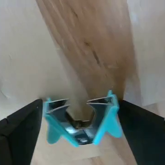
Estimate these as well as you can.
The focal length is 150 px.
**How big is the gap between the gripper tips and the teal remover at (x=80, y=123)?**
0.010 m

